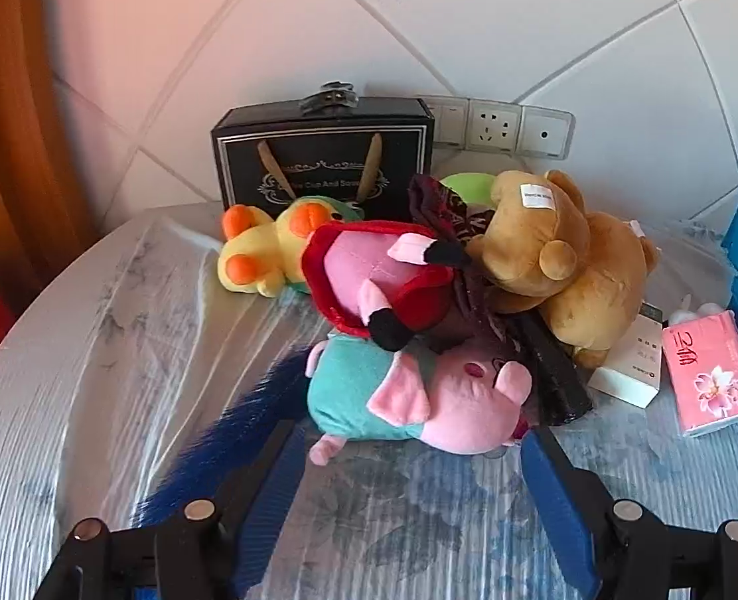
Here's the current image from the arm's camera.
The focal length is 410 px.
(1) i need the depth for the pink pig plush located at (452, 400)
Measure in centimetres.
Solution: 28.4
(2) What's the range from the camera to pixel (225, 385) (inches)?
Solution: 14.5
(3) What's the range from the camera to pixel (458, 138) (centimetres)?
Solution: 57.1
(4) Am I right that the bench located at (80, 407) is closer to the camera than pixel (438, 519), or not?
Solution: No
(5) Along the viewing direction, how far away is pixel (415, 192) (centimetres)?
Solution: 38.2
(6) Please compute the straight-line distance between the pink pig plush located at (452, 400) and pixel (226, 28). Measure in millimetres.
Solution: 571
